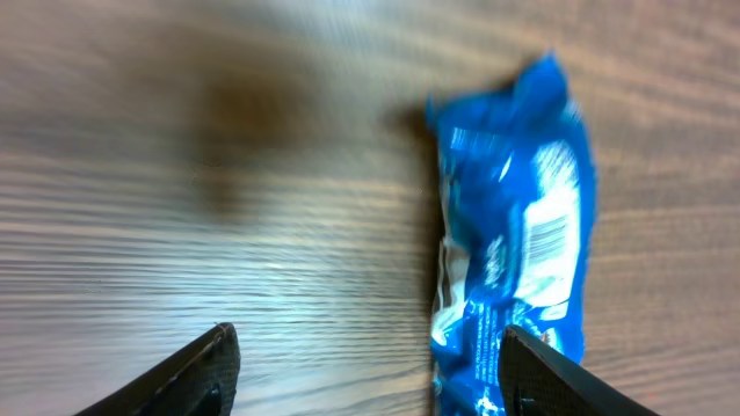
How far would I have to move to get from the spot at (456,118) to the spot at (37,393) in a straight line? (Unit: centimeters) Roughly is fine.
Approximately 17 centimetres.
How far would I have to move to get from the spot at (399,292) to the spot at (328,314) in a straight line? (Unit: centimeters) Roughly is fine.
Approximately 3 centimetres.
How far would I have to move to get from the spot at (631,67) to the spot at (79,308) in a straight line? (Unit: centimeters) Roughly is fine.
Approximately 21 centimetres.
What distance is the spot at (399,292) from the camera at? (Unit: centimeters) Roughly is fine.
Approximately 15 centimetres.
What depth does the camera see the spot at (328,314) at? (Unit: centimeters) Roughly is fine.
Roughly 15 centimetres.
Estimate how far from the lens the spot at (73,66) is. (Unit: centimeters) Roughly is fine.
I'd say 10 centimetres.
Please report the distance between the lens and the spot at (37,393). (Unit: centimeters) Roughly is fine.
13 centimetres.
Pick the farther one: the spot at (456,118) or the spot at (631,67).
My answer is the spot at (631,67).
